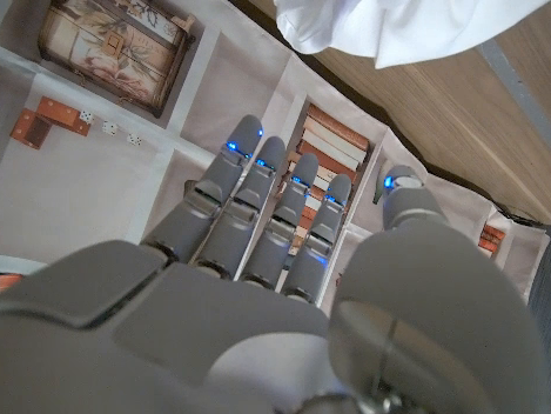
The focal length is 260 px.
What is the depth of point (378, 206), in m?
0.531
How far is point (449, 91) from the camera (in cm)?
37.9
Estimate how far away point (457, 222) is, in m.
0.632
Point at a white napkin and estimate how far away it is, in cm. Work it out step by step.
Pixel: (400, 31)
Endpoints: (282, 34), (498, 34)
Span in the image = 498 - 282 = 216 px
Actual span: about 15.6 cm
Depth = focal length * actual span / span in the image = 260 * 15.6 / 216 = 18.8 cm
